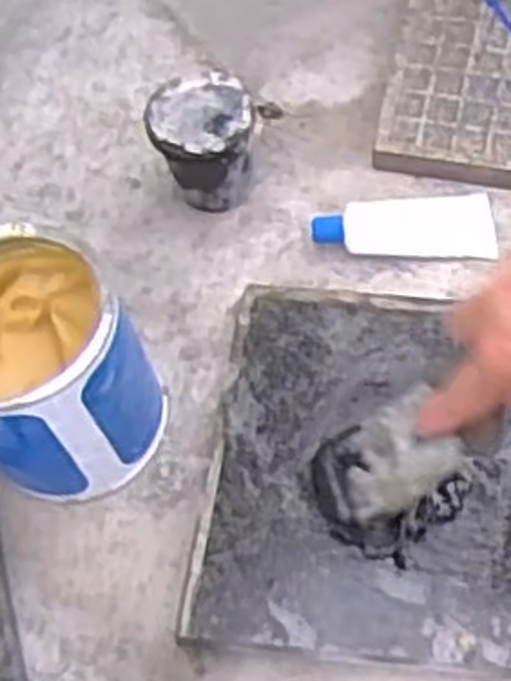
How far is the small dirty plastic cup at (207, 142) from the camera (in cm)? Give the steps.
Edges: (212, 72), (212, 212)
Actual span ≈ 8.6 cm
Span in pixels = 212 − 72 = 140 px
Focal length ≈ 1110 px
Depth = focal length × actual span / span in pixels = 1110 × 8.6 / 140 = 68.2 cm
